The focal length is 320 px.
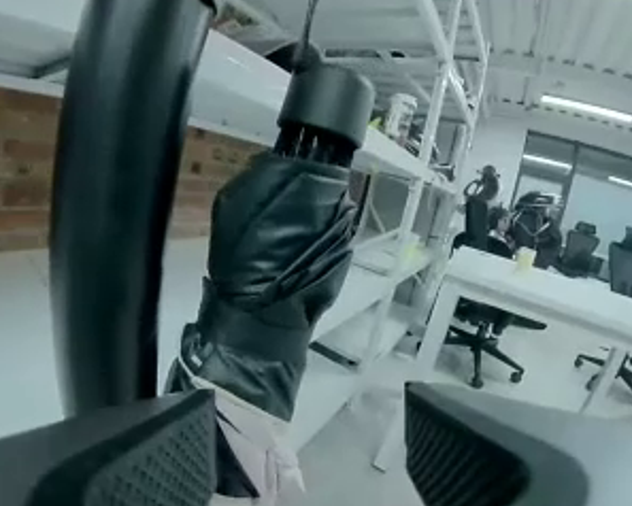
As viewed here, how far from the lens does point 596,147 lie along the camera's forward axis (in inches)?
158.53

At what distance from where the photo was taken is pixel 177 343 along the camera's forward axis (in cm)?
51.1

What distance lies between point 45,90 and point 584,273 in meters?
6.493

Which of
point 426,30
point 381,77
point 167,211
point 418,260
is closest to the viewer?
point 167,211

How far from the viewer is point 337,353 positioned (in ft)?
4.637

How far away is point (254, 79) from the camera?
1.068 ft

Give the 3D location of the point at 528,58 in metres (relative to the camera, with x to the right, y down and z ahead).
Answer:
(2.628, -2.348, 3.132)

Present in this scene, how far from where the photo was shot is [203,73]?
0.887 ft

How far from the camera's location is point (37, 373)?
0.325 m

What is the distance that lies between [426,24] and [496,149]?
492.8cm

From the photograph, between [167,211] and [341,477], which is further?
[341,477]

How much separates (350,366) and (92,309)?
53.67 inches

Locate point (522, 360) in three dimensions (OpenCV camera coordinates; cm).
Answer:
(150.4, 79.8, 208.0)

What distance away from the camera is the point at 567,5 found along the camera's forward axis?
6.456 feet

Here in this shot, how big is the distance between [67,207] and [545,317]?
3.107 ft

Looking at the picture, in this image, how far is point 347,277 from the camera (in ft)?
3.726

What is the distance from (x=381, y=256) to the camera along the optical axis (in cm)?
127.8

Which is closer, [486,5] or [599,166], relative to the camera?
[486,5]

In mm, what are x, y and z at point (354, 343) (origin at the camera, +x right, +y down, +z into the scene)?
(185, 438, 1522)

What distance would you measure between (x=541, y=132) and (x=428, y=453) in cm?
593.7

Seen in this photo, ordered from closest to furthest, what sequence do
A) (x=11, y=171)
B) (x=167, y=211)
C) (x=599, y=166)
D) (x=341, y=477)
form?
(x=167, y=211) < (x=11, y=171) < (x=341, y=477) < (x=599, y=166)

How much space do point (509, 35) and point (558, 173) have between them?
2.631 m

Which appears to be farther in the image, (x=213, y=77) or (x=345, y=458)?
(x=345, y=458)
